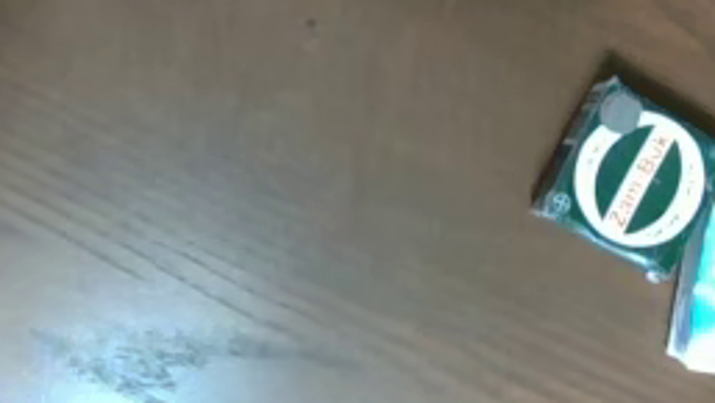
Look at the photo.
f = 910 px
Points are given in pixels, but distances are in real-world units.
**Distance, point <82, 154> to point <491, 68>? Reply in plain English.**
The distance separating point <82, 154> and point <491, 68> is roughly 17.7 centimeters.

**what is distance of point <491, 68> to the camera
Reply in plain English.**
Point <491, 68> is at a depth of 38.8 centimeters.

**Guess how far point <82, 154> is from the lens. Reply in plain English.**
From the lens, point <82, 154> is about 38.6 centimeters away.

